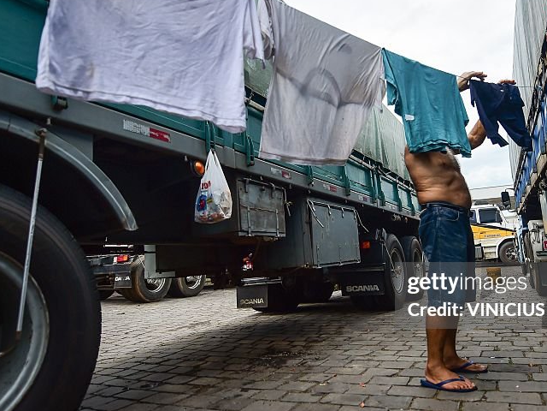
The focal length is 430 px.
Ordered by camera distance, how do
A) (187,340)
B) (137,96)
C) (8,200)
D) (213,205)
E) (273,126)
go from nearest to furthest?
1. (8,200)
2. (137,96)
3. (213,205)
4. (273,126)
5. (187,340)

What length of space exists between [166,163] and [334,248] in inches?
98.3

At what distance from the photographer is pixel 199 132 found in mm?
3116

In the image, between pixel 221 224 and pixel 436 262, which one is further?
pixel 221 224

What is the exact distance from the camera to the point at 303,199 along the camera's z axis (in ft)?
15.0

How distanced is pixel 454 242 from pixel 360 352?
155cm

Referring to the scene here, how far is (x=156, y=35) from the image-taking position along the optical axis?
2.48m

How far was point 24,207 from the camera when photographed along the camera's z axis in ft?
6.43

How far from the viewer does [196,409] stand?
280 centimetres

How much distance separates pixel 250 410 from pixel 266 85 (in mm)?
2711

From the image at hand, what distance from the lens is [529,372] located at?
2.85 metres

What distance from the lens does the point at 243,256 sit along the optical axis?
470 cm

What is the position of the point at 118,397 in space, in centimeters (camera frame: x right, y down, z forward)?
(-112, 139, 323)

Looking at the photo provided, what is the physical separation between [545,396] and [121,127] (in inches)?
114

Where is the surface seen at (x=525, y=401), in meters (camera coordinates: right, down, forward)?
(1.45, 1.12, 2.35)

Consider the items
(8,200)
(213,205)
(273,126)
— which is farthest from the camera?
(273,126)

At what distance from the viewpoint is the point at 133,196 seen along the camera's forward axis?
3.39 m

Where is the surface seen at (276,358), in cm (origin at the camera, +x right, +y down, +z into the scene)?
(4, 143, 402)

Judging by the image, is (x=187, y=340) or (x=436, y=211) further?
(x=187, y=340)

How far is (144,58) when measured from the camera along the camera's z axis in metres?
2.40

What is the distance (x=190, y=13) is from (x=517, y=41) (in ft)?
16.7

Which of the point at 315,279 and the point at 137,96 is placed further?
the point at 315,279

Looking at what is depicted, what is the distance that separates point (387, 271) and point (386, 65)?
3.56 m
